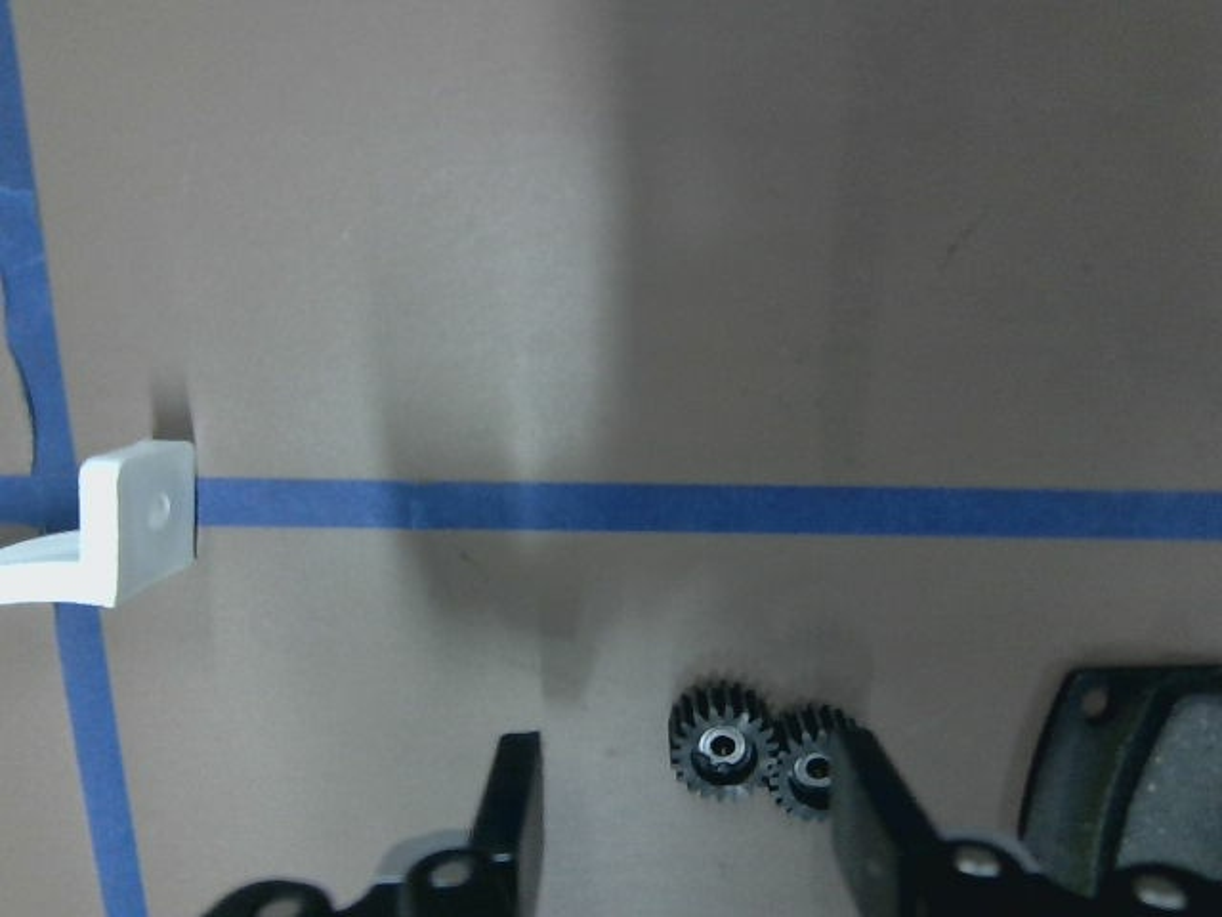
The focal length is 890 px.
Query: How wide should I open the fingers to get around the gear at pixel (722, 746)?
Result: about 2 cm
